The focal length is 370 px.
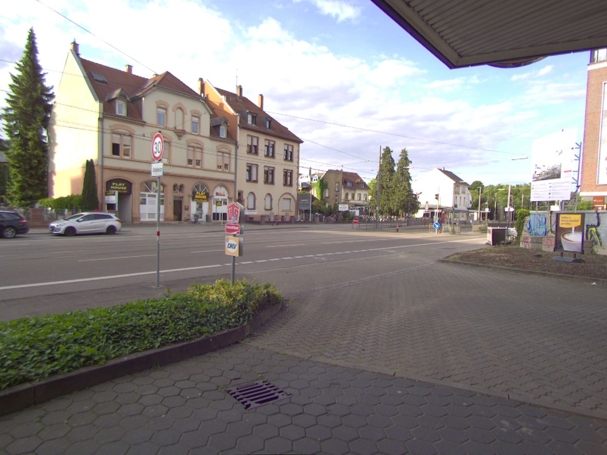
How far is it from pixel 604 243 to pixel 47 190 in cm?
4630

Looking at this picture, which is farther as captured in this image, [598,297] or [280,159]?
[280,159]

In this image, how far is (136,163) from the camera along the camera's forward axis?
1352 inches

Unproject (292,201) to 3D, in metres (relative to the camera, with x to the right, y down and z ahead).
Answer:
(-1.67, -3.53, 53.51)

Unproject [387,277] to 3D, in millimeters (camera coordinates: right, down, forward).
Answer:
(2299, 1310, 10374)

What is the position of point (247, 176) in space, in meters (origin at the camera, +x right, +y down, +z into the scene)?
(-7.07, -6.20, 46.58)

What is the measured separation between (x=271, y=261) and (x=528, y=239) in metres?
13.9

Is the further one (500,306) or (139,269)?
(139,269)

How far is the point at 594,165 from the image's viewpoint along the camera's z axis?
3397 centimetres

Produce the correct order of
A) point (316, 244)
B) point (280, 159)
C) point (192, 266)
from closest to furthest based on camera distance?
point (192, 266), point (316, 244), point (280, 159)

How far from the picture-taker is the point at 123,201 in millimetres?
35169

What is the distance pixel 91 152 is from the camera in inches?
1253

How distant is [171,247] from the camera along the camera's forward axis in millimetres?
15984

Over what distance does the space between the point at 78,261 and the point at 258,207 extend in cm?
3676

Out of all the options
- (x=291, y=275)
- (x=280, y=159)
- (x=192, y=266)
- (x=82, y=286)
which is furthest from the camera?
(x=280, y=159)

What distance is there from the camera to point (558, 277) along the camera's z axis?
9.71 m

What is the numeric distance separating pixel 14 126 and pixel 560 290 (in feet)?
153

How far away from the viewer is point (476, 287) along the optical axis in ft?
28.5

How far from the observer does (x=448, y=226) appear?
3754 cm

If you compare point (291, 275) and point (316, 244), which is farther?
point (316, 244)

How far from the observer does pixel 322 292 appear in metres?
8.23

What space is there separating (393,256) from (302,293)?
27.7 feet

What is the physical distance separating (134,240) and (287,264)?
9.60 meters
